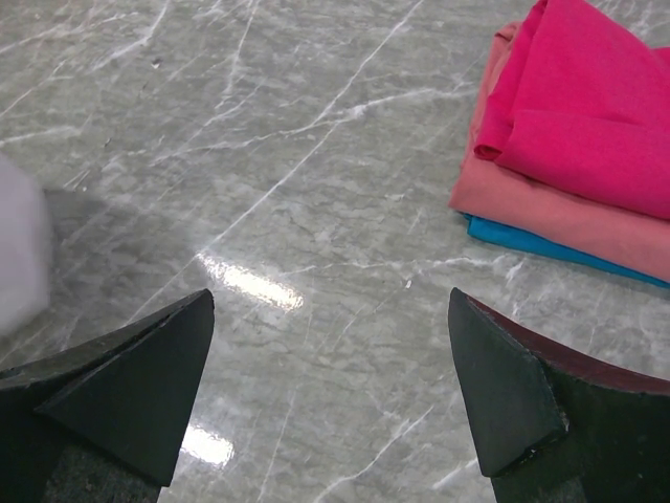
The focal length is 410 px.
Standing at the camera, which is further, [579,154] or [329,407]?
[329,407]

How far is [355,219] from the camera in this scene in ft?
1.241

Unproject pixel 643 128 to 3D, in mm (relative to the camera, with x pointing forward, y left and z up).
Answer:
(302, -223, 90)

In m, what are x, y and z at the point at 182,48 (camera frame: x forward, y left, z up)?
(0.457, 0.180, 0.225)

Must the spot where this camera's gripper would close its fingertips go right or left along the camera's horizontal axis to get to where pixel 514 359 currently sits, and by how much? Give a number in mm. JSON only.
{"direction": "right", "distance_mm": 43}

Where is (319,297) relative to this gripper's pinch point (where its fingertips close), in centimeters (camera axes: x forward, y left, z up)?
(20.7, 1.5, -2.3)

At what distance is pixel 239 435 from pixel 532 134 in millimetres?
318

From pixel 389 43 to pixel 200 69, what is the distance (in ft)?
0.684

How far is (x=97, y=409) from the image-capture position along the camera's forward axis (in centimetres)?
8.0

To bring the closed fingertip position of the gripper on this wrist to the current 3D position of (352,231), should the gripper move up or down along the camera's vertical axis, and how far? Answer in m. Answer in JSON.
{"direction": "up", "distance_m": 0.035}

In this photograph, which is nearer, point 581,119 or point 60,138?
point 581,119

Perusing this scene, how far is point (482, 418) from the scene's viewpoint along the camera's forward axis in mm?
112

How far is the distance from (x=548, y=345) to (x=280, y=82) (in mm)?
410

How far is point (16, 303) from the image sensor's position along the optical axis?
1.199ft

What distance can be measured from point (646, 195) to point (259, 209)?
0.311m

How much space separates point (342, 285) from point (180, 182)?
19.0 cm

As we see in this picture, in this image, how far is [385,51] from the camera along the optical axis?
17.33 inches

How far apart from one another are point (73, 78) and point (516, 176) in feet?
1.553

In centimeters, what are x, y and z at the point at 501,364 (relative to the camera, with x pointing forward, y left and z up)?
(9.7, -3.8, -2.7)

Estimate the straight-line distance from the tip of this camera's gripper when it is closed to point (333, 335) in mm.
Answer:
203

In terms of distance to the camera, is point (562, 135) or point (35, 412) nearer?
point (35, 412)

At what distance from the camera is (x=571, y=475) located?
7.0 cm

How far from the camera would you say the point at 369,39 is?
447 mm

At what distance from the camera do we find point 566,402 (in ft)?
0.226

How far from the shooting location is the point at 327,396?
12.98 inches

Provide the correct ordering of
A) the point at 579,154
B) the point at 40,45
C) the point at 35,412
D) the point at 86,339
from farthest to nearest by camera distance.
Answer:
the point at 40,45 → the point at 86,339 → the point at 579,154 → the point at 35,412

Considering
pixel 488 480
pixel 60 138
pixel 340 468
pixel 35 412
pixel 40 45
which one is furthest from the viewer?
pixel 40 45
